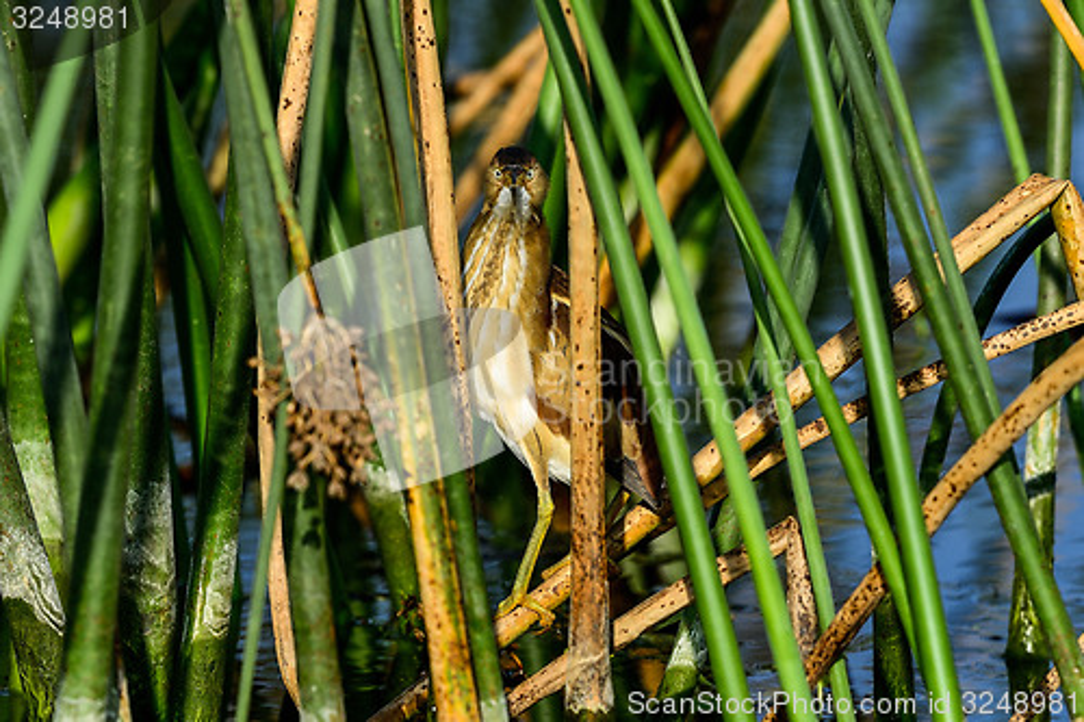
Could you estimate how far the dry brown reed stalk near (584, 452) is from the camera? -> 804 millimeters
